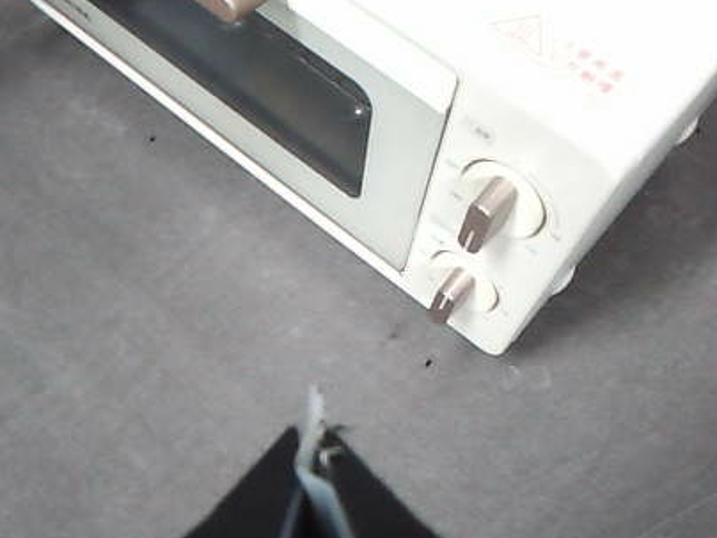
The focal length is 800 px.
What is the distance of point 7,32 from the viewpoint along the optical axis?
0.514 meters

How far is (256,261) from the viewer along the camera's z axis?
45.7cm

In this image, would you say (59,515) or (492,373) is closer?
(59,515)

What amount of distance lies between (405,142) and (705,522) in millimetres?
252

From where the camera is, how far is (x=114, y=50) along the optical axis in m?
0.473

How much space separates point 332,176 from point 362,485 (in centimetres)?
29.9

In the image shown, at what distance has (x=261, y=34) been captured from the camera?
0.346 meters

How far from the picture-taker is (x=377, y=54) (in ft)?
0.984

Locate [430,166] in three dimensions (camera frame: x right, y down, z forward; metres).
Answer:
(0.029, -0.042, 0.329)

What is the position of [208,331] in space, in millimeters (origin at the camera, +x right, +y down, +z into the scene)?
(-83, 34, 436)

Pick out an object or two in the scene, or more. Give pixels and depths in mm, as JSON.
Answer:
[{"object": "oven", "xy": [441, 66], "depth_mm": 282}]

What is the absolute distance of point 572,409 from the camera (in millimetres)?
434

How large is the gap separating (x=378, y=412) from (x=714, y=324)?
0.648ft

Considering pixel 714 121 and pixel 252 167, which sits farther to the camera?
pixel 714 121

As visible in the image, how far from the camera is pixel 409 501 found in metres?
0.405

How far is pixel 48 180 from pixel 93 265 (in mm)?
64

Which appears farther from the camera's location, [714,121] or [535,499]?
[714,121]

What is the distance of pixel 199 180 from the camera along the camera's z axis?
478 millimetres
